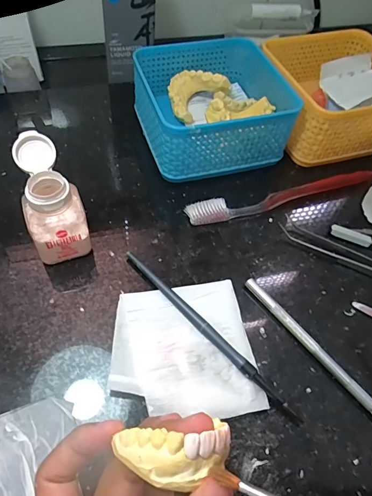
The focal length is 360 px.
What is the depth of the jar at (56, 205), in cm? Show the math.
Edge pixels: (30, 130), (68, 260)
Physical span ~ 10.3 cm
Span in pixels = sqrt((68 - 30)**2 + (260 - 130)**2) = 135 px
Distance from the camera = focal length * physical span / span in pixels = 360 * 10.3 / 135 = 27.5 cm
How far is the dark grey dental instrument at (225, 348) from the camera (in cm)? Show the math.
Edge pixels: (128, 252), (300, 423)
Physical span ~ 17.3 cm
Span in pixels = sqrt((300 - 128)**2 + (423 - 252)**2) = 243 px
Distance from the camera = focal length * physical span / span in pixels = 360 * 17.3 / 243 = 25.6 cm
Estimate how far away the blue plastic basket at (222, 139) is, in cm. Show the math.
Edge pixels: (134, 110), (301, 110)
Physical span ~ 16.6 cm
Span in pixels = 301 - 134 = 167 px
Distance from the camera = focal length * physical span / span in pixels = 360 * 16.6 / 167 = 35.8 cm
